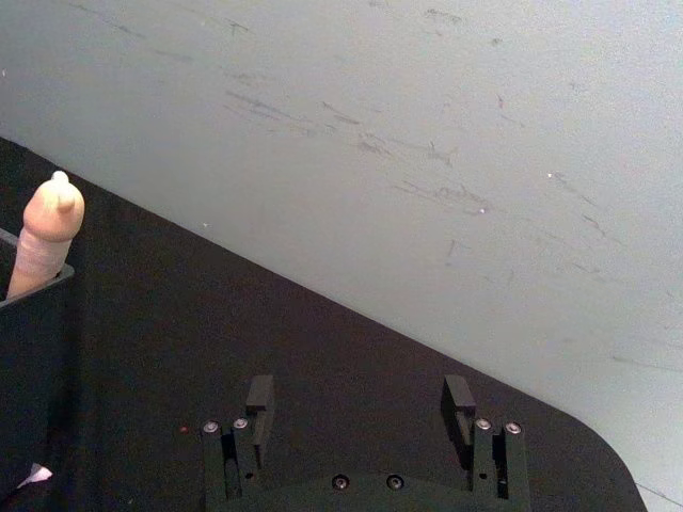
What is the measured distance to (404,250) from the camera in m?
0.420

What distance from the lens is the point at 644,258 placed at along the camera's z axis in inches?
14.24

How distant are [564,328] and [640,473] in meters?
0.190

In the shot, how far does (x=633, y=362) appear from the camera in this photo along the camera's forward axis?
0.397 m

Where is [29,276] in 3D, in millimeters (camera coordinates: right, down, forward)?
(-113, 7, 152)

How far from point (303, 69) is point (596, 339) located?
1.233ft

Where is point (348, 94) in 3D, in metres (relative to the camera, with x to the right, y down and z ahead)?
(0.008, -0.147, 0.381)

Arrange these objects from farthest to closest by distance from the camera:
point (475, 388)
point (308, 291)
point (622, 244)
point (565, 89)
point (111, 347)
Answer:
point (308, 291), point (475, 388), point (622, 244), point (565, 89), point (111, 347)

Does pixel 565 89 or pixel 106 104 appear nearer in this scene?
pixel 565 89

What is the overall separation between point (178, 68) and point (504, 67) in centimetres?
30.7

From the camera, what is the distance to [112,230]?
41.7 cm

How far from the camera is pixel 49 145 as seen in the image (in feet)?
1.631

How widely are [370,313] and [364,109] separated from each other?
0.687 ft

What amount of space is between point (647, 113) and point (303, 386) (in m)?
0.344

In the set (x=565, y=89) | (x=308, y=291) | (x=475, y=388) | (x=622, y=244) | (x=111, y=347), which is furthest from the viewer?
(x=308, y=291)

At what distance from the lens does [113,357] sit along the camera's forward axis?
0.297m

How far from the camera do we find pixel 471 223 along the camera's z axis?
0.392 metres

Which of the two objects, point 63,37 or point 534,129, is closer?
point 534,129

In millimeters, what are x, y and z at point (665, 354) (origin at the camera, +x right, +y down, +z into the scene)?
(303, 91, 387)

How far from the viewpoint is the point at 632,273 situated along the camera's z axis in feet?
1.210

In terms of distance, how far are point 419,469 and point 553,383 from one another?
0.654 feet

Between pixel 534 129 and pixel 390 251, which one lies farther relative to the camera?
pixel 390 251

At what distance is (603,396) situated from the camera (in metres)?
0.418
